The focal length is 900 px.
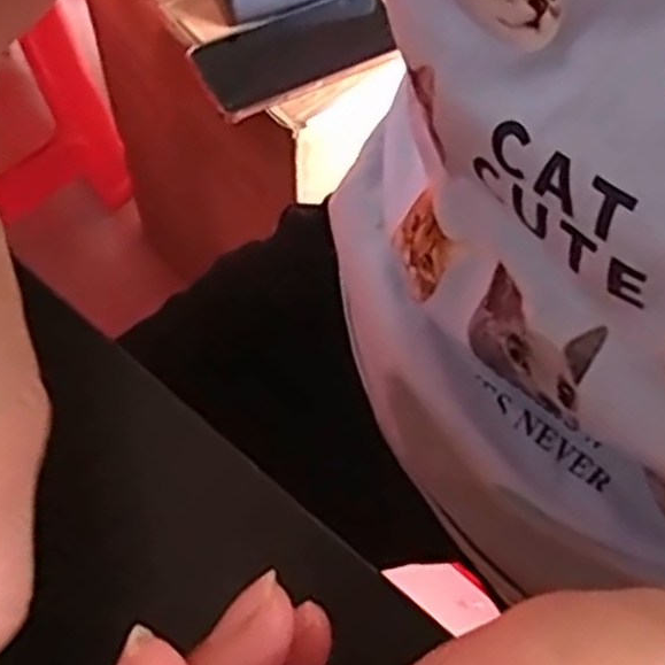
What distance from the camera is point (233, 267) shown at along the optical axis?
51.4 centimetres

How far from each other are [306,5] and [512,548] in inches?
19.17

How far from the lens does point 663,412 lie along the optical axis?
0.253m

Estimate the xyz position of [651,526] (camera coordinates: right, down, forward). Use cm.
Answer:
(10.6, 6.3, 30.5)

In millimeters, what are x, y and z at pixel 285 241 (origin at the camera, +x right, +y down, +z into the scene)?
(-27, -53, 514)

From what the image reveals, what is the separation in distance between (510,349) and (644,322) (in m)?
0.055

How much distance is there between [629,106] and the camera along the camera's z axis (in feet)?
0.668

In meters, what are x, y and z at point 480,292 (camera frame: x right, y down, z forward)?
(0.050, -0.014, 0.299)

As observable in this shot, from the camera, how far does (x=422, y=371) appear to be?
0.341 metres

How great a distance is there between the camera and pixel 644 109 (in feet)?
0.661

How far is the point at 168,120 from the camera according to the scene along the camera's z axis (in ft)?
2.544

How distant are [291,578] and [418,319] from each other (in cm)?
14.6

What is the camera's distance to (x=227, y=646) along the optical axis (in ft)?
0.575

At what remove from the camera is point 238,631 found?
6.94 inches

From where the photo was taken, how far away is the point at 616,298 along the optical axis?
23.8cm

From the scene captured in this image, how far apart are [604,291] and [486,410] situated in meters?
0.095

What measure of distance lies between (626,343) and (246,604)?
0.419 ft

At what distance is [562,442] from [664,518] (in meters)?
0.041
